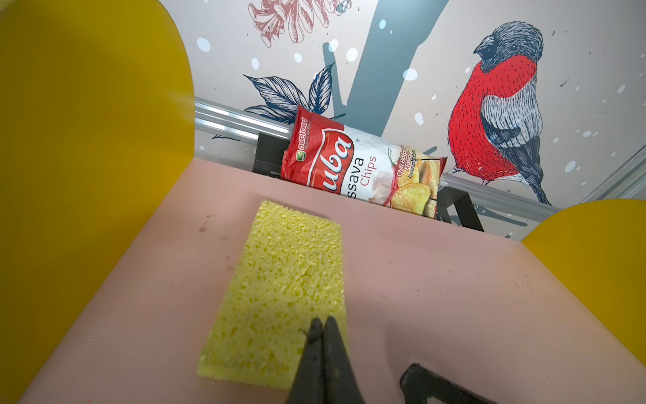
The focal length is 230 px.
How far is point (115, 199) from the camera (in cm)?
11.8
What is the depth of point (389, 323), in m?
0.168
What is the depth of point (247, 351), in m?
0.113
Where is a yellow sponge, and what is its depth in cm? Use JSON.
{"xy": [283, 286], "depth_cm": 14.5}
